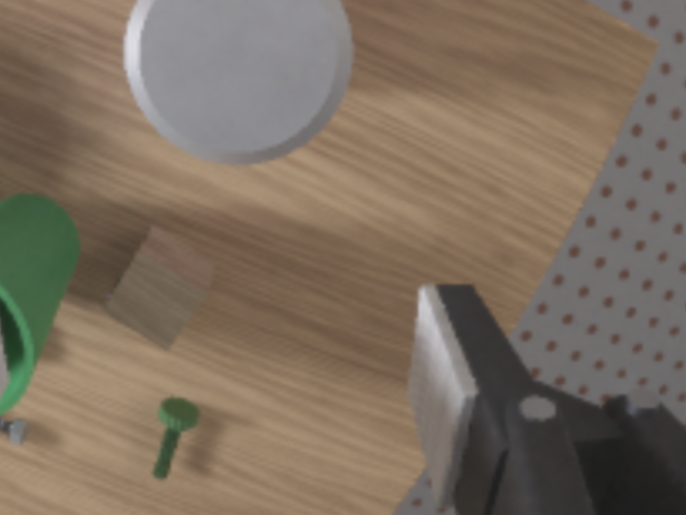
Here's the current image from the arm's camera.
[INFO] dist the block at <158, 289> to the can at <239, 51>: 5.9 inches.
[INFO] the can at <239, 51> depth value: 6.2 inches.
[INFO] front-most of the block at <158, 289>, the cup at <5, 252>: The cup.
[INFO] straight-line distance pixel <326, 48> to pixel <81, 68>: 6.5 inches.
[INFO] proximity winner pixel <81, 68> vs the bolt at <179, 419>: Pixel <81, 68>.
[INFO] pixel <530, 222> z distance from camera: 12.7 inches.
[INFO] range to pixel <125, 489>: 14.3 inches.
